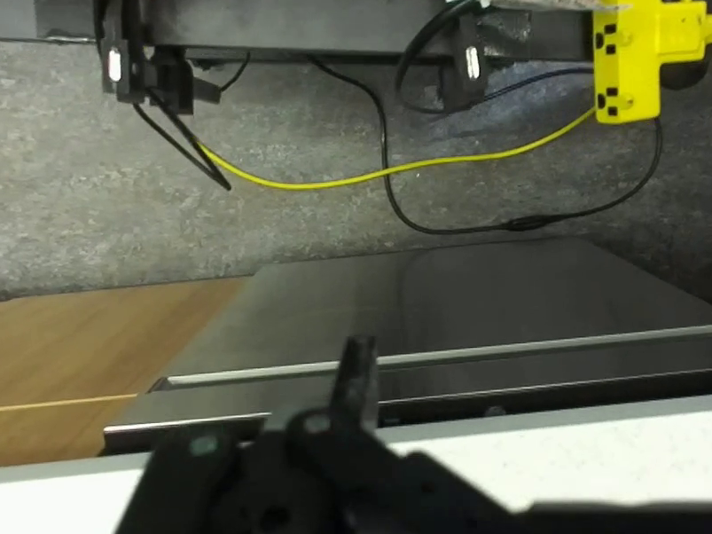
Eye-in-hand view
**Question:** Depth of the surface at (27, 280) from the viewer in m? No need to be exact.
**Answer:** 1.4 m

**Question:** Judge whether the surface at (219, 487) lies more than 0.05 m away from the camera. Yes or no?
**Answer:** yes

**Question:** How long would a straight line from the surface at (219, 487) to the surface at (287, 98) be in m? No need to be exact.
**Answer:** 1.2 m

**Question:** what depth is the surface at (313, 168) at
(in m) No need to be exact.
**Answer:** 1.3 m

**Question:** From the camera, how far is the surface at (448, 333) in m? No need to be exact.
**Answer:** 0.7 m

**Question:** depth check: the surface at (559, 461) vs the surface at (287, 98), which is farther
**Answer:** the surface at (287, 98)

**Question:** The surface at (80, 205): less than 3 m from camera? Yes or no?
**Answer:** yes

